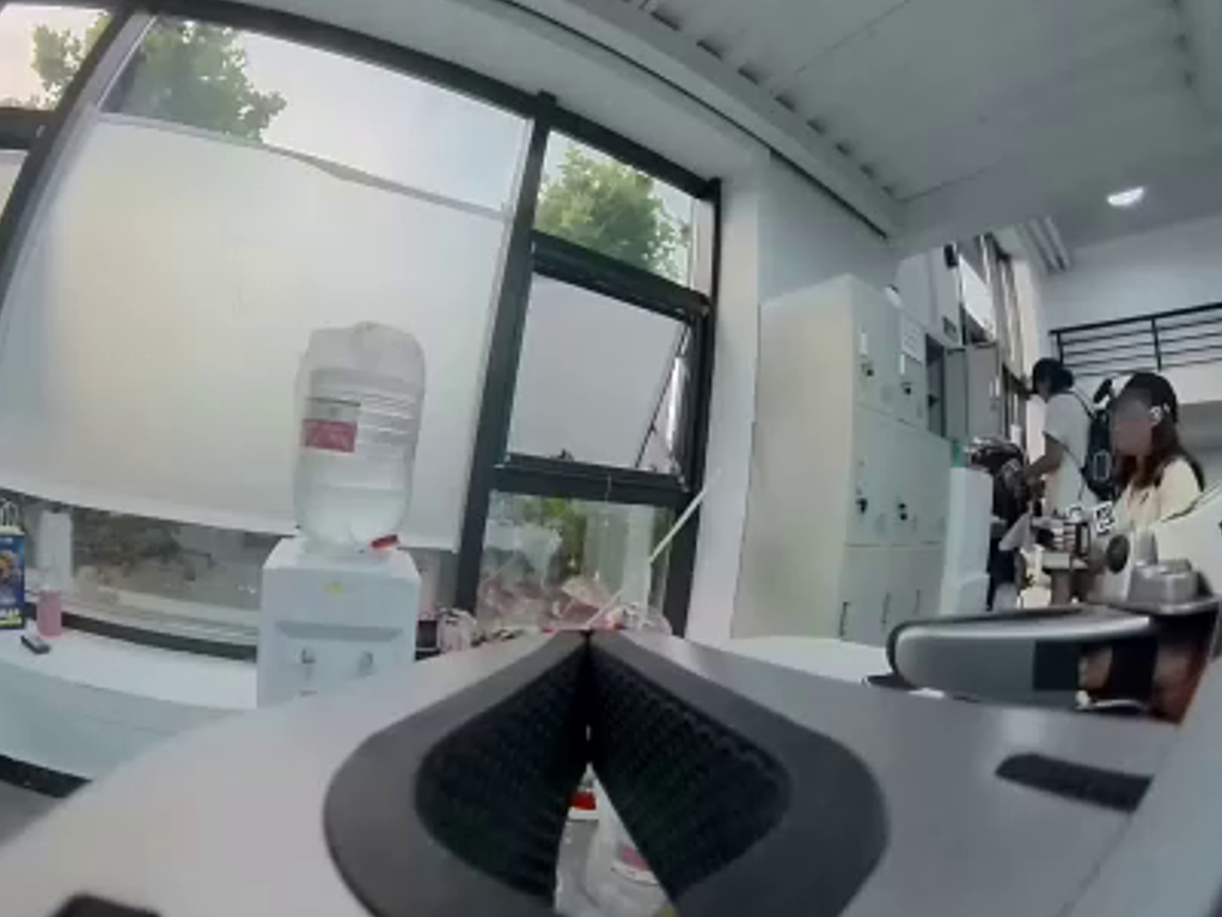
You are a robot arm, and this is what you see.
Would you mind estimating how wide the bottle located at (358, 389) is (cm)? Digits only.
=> 23.1
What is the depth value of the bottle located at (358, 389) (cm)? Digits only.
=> 84.0
